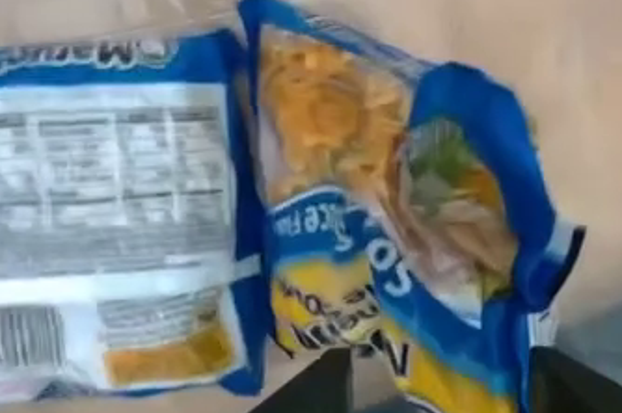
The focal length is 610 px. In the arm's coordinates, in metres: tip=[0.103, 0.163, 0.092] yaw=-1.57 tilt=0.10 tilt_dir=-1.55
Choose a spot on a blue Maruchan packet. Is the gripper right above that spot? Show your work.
Blue Maruchan packet: at (421, 244)
Where the gripper would land: (434, 329)
Gap right in the picture ≈ -0.002 m
Gap up in the picture ≈ 0.015 m
Picture right, in the arm's axes = (cos(yaw), sin(yaw)) = (cos(-1.57), sin(-1.57)) = (0.001, -1.000)
Picture up, in the arm's axes = (-sin(yaw), cos(yaw)) = (1.000, 0.001)
Move = gap right × picture right + gap up × picture up = -0.002 × (0.001, -1.000) + 0.015 × (1.000, 0.001) = (0.015, 0.002) m
Target = tip + move = (0.103, 0.163) + (0.015, 0.002) = (0.118, 0.165) m
Length of the move = √(0.015² + 0.002²) = 0.015 m
Lined up (within 0.02 m)? 0.015 < 0.02, so yes
